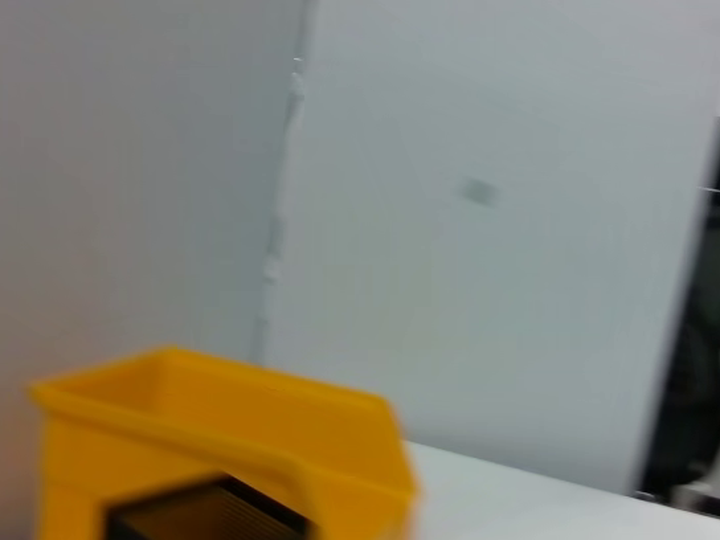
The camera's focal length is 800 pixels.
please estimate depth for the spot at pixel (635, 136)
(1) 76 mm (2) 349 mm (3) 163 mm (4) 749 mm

4

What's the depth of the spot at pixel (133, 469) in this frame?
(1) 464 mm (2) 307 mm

1

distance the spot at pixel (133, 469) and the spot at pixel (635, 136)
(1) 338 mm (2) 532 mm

2

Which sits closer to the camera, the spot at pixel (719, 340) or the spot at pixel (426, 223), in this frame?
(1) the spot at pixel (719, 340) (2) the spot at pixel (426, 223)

2

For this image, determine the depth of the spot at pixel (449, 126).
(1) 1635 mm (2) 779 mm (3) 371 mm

2

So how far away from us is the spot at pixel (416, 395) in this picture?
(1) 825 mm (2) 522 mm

1

